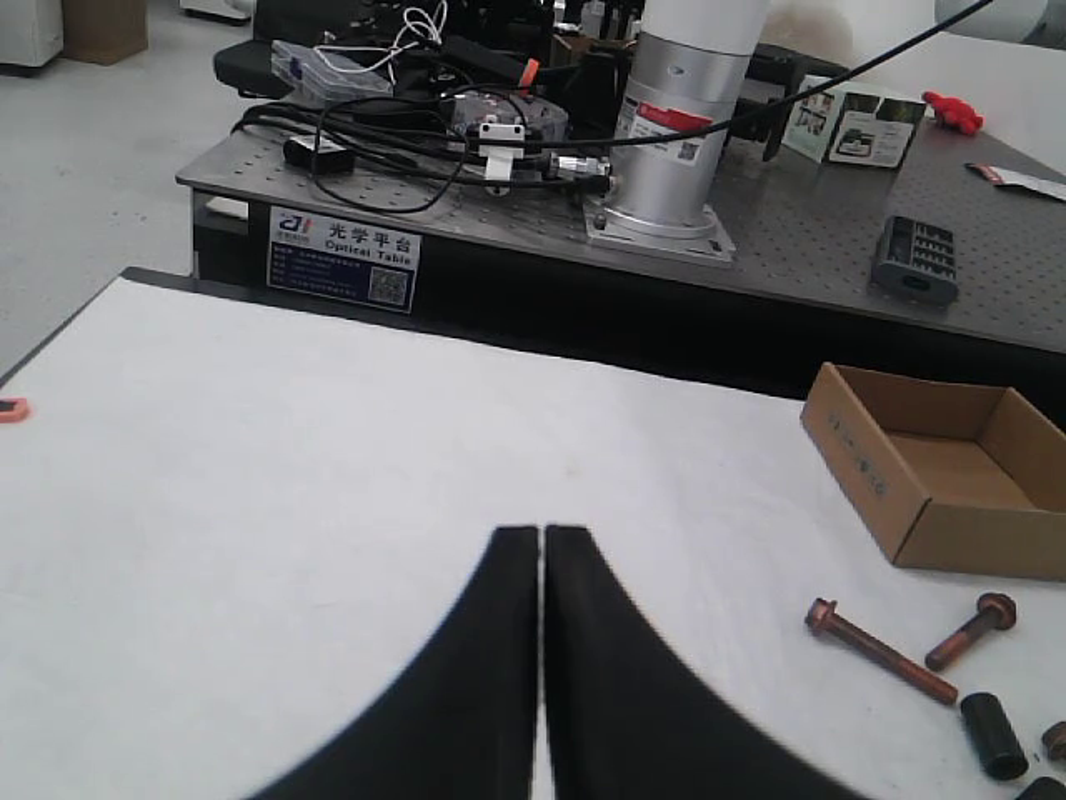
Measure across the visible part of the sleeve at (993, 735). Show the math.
True size ~ 1.9 cm
Opposite edges: (971, 746), (1012, 727)
Size in the image = sqrt((1012 - 971)**2 + (746 - 727)**2) = 45 px
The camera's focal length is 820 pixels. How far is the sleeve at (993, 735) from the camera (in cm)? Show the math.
Distance = focal length * true size / size in the image = 820 * 1.9 / 45 = 34.6 cm
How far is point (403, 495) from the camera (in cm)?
44.3
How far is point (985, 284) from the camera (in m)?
0.788
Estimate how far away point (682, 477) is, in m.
0.508
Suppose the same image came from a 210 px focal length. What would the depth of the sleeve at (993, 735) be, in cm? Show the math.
Distance = focal length * true size / size in the image = 210 * 1.9 / 45 = 8.9 cm
